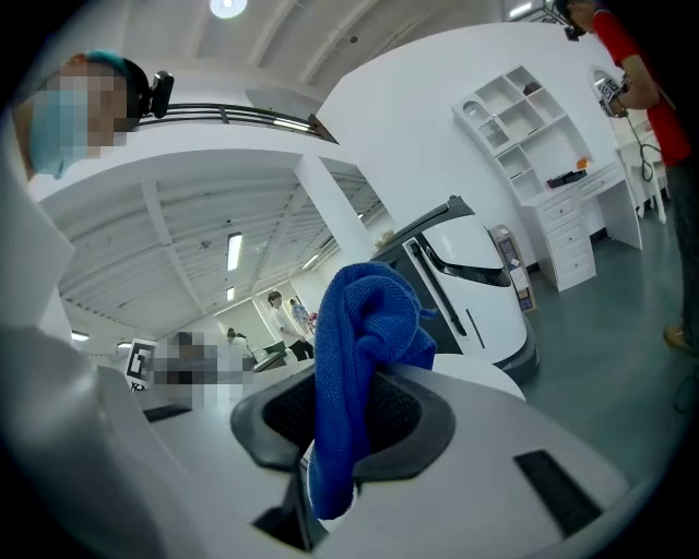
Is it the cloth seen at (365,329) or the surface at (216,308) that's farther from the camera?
surface at (216,308)
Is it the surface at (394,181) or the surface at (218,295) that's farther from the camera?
surface at (218,295)
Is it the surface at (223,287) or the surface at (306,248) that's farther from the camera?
surface at (306,248)
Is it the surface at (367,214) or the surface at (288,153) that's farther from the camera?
surface at (367,214)
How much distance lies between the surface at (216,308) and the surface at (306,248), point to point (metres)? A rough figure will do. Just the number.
3.4
